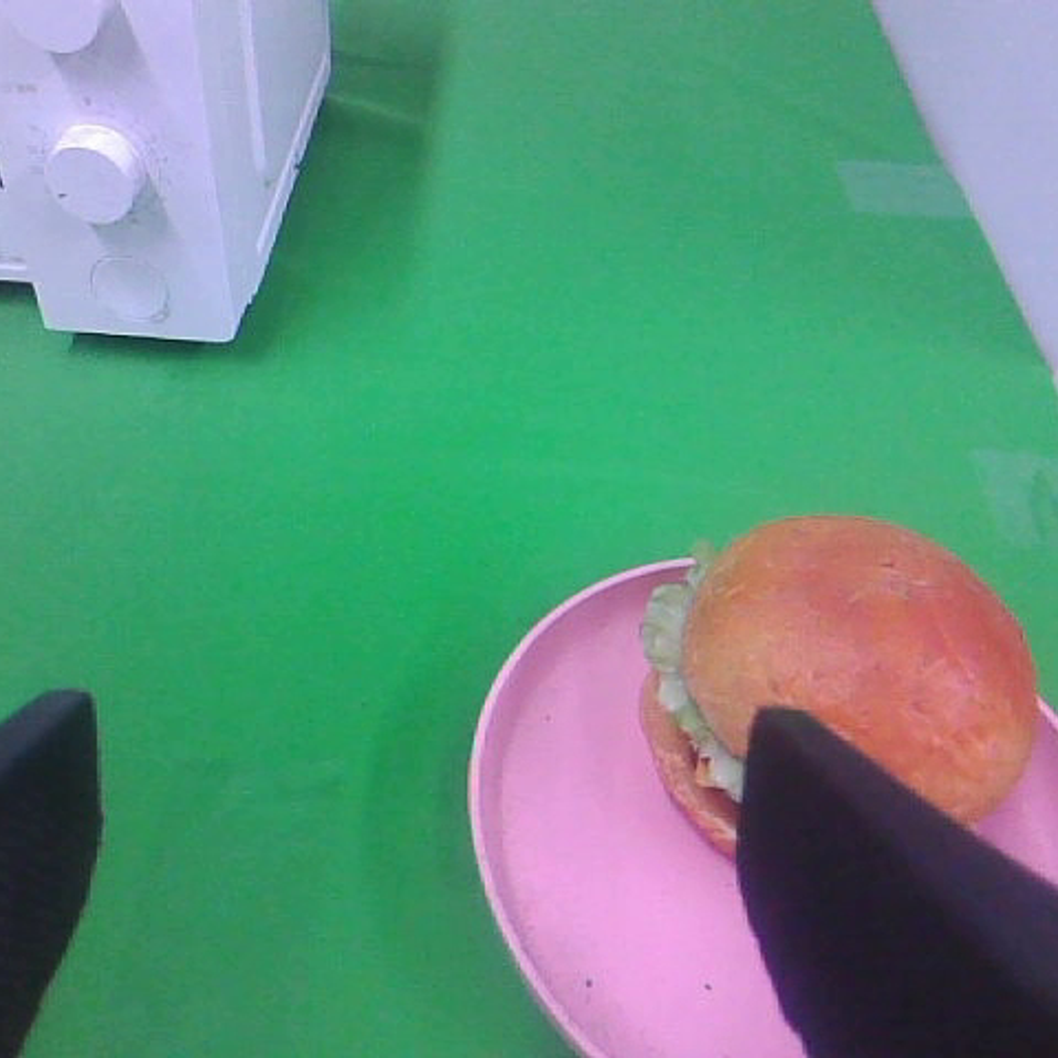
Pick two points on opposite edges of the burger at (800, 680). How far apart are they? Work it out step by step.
True size ≈ 12.9 cm
Endpoints: (640, 701), (1027, 651)
Size in the image = sqrt((1027 - 640)^2 + (701 - 651)^2) = 390 px
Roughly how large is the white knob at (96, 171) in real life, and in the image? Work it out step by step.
True size ≈ 4.0 cm
Endpoints: (69, 213), (121, 134)
Size in the image = sqrt((121 - 69)^2 + (213 - 134)^2) = 95 px
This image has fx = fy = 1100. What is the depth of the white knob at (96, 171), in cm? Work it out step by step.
Depth = focal length * true size / size in the image = 1100 * 4.0 / 95 = 46.3 cm
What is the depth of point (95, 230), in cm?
48.2
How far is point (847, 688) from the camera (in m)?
0.32
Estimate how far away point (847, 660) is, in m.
0.32
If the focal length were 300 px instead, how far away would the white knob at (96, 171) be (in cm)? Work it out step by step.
Depth = focal length * true size / size in the image = 300 * 4.0 / 95 = 12.6 cm
